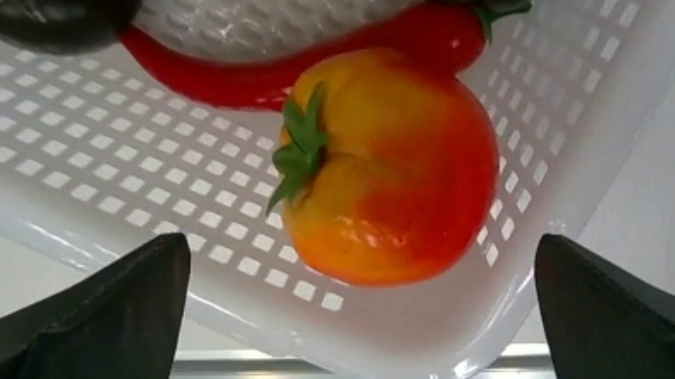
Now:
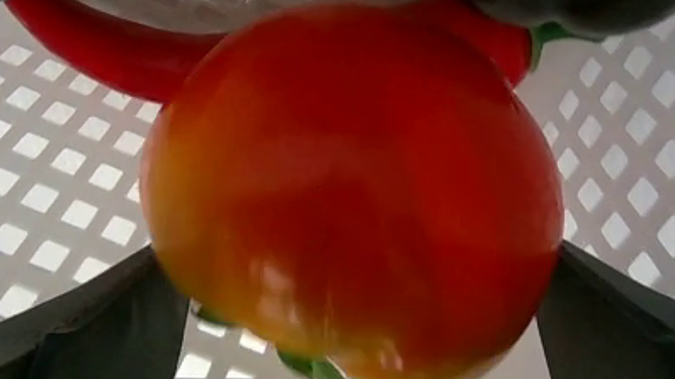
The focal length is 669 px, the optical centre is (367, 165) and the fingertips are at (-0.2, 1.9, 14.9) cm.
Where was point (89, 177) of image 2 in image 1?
[181, 155]
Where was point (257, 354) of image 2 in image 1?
[264, 251]
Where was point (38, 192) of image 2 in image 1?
[149, 161]
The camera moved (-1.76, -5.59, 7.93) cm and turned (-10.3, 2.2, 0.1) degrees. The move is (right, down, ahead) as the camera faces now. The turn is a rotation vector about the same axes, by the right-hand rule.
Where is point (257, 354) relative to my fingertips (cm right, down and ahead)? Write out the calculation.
In image 1: (264, 251)
Lens distortion: small
Without the rotation = (264, 251) rotated by (10.3, -2.2, -0.1) degrees = (238, 131)
Shift in y = 131 - 354 = -223 px
Pixels from centre = 131 - 165 = -34 px
Depth = (focal length · move down - pixels from centre · move ahead) / shift = (669 · (-5.59) - (-34) · 7.93) / (-223) = (-3739.71 - (-269.62)) / (-223) = -3470.09 / (-223) = 15.6 cm
Right of the camera = (x - centre x) · depth / focal length = (257 - 367) · 15.6 / 669 = -2.6 cm
Down from the camera = (y - centre y) · depth / focal length = (354 - 165) · 15.6 / 669 = 4.4 cm
Offset = (right, down, depth) - fingertips = (-2.6, 4.4, 15.6) - (-0.2, 1.9, 14.9) = (-2.4, 2.5, 0.7) cm
If I closed now, would that point be between the fingertips? no
